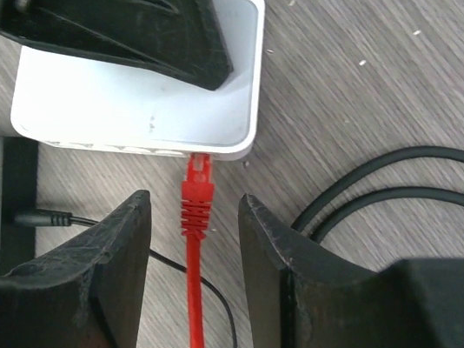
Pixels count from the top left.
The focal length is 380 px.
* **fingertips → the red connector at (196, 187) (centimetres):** 0.6
